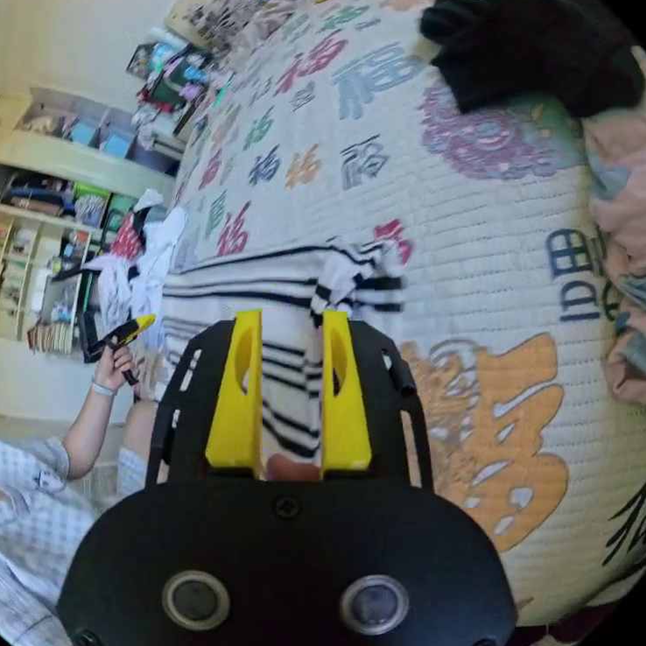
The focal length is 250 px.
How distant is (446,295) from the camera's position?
174 millimetres

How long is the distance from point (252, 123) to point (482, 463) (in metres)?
0.662

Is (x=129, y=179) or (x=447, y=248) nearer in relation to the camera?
(x=447, y=248)

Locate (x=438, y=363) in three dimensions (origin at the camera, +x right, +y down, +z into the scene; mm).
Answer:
(85, 30, 171)

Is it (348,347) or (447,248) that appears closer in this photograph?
(348,347)

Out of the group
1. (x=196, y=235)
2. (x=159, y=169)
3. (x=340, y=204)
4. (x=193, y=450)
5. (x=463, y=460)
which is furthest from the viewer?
(x=159, y=169)

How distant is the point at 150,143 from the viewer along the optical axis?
1.311 metres

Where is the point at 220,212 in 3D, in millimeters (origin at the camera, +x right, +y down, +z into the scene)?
(-203, -225, 439)

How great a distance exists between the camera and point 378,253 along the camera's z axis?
0.702 ft

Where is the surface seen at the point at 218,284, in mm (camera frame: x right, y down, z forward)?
(-176, -65, 389)

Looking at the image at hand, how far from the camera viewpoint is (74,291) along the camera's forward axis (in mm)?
1472

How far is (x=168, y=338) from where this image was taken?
0.526 meters

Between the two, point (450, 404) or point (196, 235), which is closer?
point (450, 404)

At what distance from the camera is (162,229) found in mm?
601

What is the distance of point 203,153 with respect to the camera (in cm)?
64.7

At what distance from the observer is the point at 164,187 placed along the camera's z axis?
1.912 m

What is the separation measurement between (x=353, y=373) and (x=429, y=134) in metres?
0.241

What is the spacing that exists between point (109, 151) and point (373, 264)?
115.60 inches

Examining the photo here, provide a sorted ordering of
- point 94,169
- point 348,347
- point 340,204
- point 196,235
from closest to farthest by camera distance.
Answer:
point 348,347 → point 340,204 → point 196,235 → point 94,169

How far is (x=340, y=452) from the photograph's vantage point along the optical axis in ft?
0.206

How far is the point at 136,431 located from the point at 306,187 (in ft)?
2.330

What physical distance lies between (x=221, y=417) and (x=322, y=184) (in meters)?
0.280

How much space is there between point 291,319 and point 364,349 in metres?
0.182
